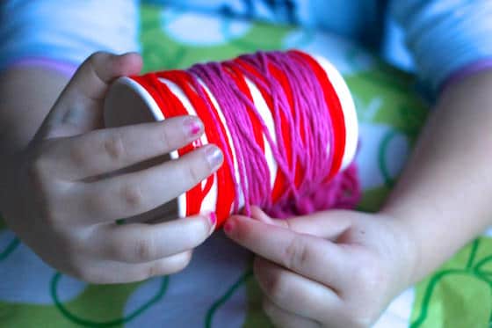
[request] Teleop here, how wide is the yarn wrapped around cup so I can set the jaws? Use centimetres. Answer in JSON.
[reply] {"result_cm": 6.4}
